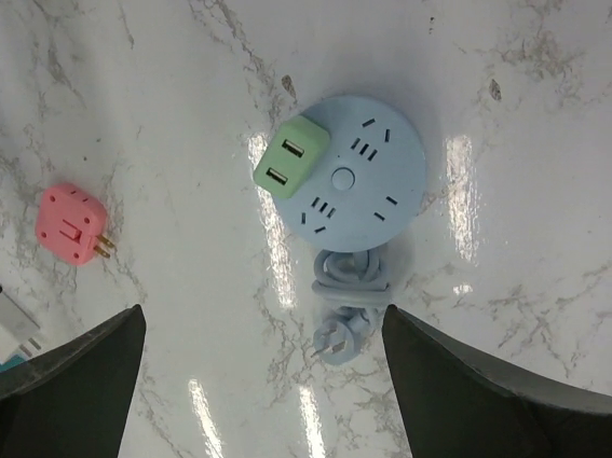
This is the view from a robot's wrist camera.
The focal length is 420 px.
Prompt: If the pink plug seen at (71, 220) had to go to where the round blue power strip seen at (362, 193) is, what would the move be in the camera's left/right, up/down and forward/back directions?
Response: right by 23.0cm, up by 0.8cm and back by 9.5cm

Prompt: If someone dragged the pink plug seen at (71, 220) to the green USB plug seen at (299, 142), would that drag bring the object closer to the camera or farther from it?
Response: closer

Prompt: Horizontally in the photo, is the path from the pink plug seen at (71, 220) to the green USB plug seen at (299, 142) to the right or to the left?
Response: right

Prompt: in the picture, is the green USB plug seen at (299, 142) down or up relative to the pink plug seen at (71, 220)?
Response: up

